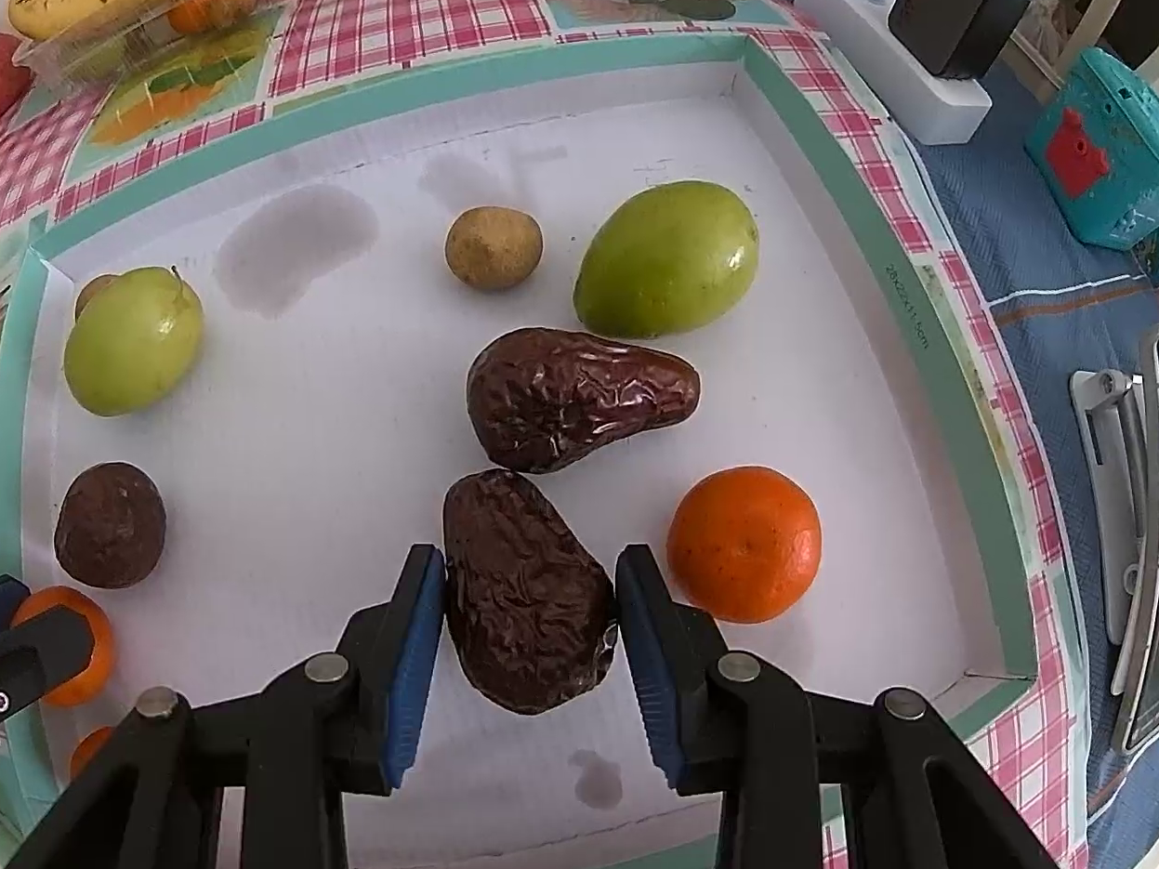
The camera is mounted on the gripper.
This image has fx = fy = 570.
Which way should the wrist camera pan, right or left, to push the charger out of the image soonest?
left
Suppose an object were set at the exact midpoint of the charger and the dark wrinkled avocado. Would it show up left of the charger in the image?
yes
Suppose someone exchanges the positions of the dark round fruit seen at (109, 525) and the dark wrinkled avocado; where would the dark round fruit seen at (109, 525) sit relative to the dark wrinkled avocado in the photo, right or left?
right
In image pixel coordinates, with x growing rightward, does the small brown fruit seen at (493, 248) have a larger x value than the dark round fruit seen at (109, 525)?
yes
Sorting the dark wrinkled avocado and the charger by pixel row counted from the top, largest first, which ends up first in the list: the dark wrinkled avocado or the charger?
the dark wrinkled avocado
